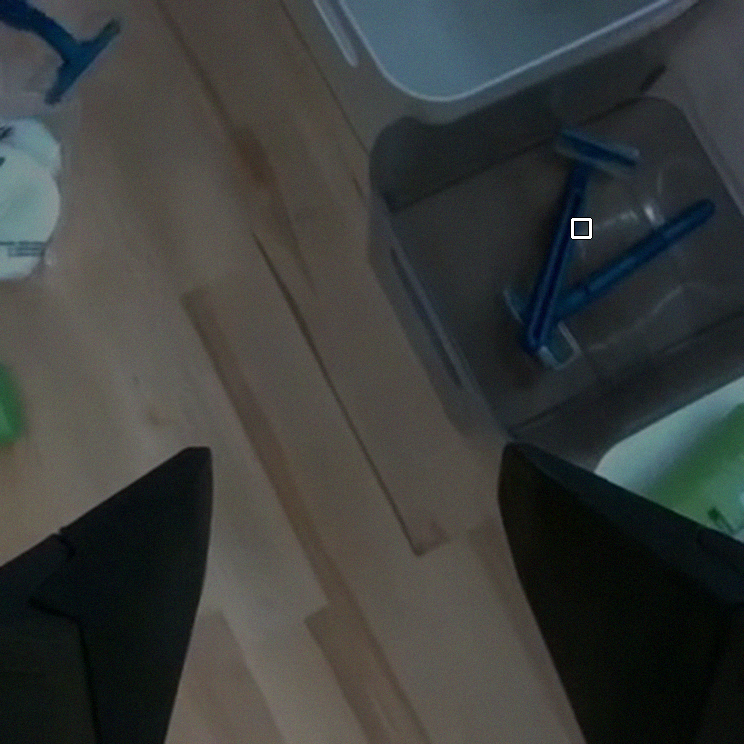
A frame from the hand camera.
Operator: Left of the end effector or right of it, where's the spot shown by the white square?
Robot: right
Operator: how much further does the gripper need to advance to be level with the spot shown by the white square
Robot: around 23.0 centimetres
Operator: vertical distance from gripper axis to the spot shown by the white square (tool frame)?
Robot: 0.6 centimetres up
